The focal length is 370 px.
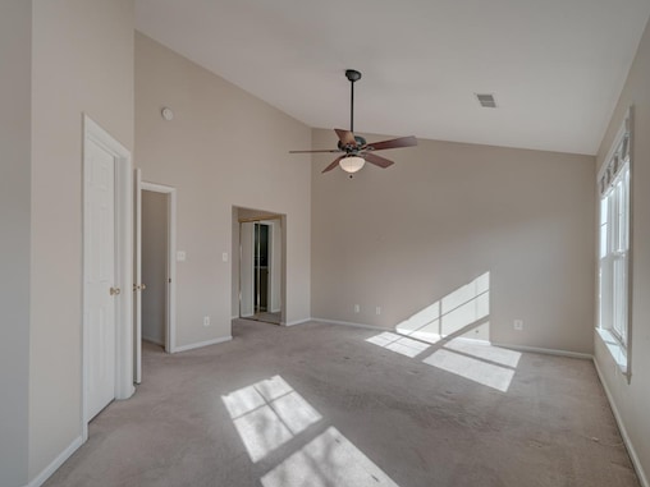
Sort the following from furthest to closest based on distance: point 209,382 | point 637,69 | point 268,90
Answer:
point 268,90, point 209,382, point 637,69

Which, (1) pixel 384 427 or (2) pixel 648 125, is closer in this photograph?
(2) pixel 648 125

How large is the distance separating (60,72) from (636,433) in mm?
3951

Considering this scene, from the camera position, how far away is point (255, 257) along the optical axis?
24.5 ft

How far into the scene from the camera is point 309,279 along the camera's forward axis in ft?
22.5

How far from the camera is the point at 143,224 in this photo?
16.3 feet

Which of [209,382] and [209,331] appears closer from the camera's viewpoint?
[209,382]

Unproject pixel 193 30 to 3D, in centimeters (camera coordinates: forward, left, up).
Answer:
(379, 135, 216)

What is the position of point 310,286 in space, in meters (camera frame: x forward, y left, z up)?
(6.90, 0.29, -0.84)

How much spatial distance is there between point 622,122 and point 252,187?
427 cm

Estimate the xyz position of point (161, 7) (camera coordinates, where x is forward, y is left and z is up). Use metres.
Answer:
(3.43, 1.51, 2.18)

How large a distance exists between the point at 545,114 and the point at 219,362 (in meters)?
4.24

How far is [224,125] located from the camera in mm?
5081

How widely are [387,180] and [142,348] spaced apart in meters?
4.39

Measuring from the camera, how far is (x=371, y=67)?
3638 mm

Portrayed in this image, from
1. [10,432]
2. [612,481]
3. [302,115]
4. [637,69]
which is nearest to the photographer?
[10,432]

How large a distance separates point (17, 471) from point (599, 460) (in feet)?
10.7

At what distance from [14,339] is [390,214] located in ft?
17.0

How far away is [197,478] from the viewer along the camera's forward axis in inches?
74.6

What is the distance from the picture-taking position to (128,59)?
3.03 m

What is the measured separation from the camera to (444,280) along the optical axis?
18.3ft

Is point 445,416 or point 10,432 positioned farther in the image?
point 445,416

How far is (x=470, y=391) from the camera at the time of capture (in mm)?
3417
